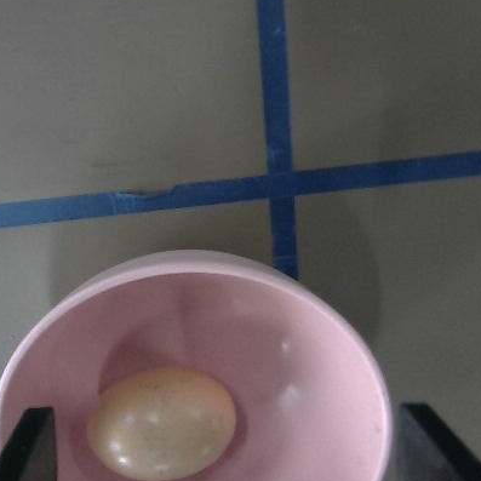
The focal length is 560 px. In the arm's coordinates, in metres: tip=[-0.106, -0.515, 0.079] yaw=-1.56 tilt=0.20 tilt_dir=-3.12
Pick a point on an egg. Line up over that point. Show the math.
Egg: pixel (164, 422)
Spot straight below the gripper: (209, 309)
Offset right in the image ≈ -0.018 m
Offset up in the image ≈ -0.034 m
Image right, in the arm's axes = (cos(yaw), sin(yaw)) = (cos(-1.56), sin(-1.56)) = (0.011, -1.000)
Image up, in the arm's axes = (-sin(yaw), cos(yaw)) = (1.000, 0.011)
Move = offset right · image right + offset up · image up = -0.018 · (0.011, -1.000) + (-0.034) · (1.000, 0.011) = (-0.034, 0.018) m
New position = tip + move = (-0.106, -0.515) + (-0.034, 0.018) = (-0.140, -0.497) m
Distance to move = √((-0.034)² + 0.018²) = 0.038 m
Lined up before moving (within 0.02 m)? 0.038 ≥ 0.02, so no
